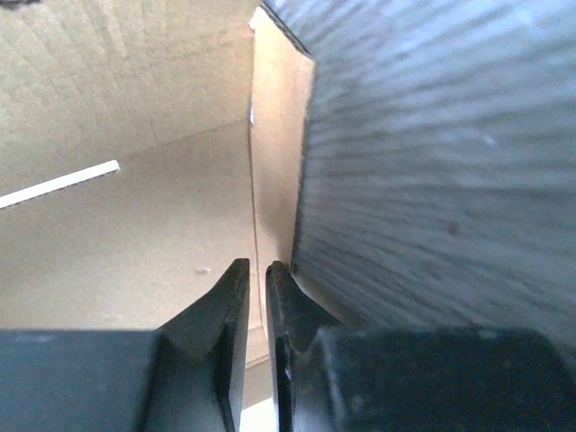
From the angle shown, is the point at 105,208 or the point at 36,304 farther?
the point at 36,304

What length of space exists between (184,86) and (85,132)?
0.089 feet

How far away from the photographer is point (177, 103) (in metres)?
0.100

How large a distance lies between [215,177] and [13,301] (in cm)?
9.1

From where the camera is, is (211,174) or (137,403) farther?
(211,174)

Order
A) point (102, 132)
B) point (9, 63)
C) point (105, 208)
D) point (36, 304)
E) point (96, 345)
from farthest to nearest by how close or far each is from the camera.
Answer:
point (36, 304) → point (105, 208) → point (102, 132) → point (9, 63) → point (96, 345)

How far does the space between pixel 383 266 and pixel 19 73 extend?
81mm

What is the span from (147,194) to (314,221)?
0.190 feet

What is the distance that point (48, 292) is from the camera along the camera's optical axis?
0.470ft

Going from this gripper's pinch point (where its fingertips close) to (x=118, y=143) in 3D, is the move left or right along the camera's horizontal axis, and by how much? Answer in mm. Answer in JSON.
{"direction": "left", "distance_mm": 33}

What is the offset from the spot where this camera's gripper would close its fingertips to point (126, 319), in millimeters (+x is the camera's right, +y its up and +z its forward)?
(-64, -29, 29)

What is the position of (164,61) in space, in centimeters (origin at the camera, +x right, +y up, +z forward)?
(-2.8, 3.5, 8.7)

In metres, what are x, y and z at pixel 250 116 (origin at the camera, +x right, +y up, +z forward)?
(-0.011, 0.030, 0.118)

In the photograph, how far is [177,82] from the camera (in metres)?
0.095

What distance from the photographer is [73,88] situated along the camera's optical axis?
0.082 meters

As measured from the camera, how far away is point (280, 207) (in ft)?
0.403

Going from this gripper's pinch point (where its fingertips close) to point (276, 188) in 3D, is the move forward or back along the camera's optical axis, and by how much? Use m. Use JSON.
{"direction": "back", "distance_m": 0.028}

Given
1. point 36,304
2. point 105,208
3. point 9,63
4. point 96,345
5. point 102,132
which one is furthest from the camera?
point 36,304

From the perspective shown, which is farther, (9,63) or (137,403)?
(9,63)

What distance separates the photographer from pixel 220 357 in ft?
0.231

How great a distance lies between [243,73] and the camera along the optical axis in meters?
0.103

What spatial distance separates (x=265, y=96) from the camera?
103 mm

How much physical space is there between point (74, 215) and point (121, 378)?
0.103 meters

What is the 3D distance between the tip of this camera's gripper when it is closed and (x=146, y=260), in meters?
0.044

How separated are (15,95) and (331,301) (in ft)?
0.298

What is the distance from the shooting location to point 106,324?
17.3cm

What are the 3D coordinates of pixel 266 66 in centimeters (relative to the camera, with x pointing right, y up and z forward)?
(-0.5, 3.6, 9.5)
